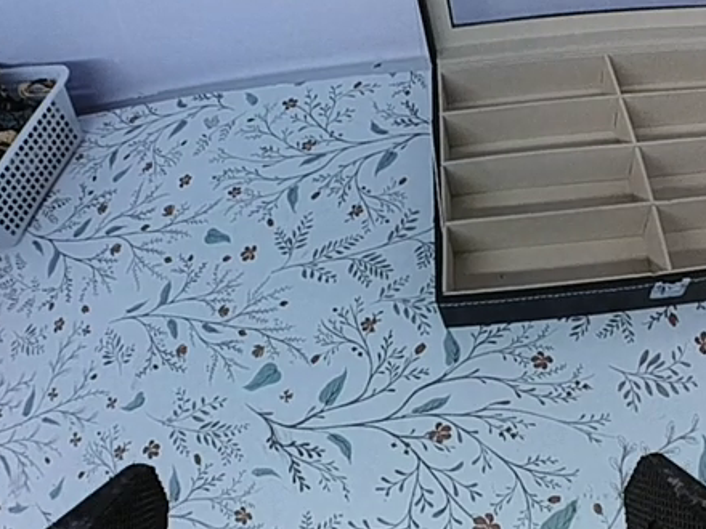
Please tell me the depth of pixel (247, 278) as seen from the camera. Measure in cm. Somewhere near 49.3 cm.
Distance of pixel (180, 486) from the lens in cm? It's 41.1 cm away.
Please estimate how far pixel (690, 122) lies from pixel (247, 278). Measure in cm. I get 43.2 cm.
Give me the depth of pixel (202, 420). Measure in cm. I'd estimate 43.4 cm.
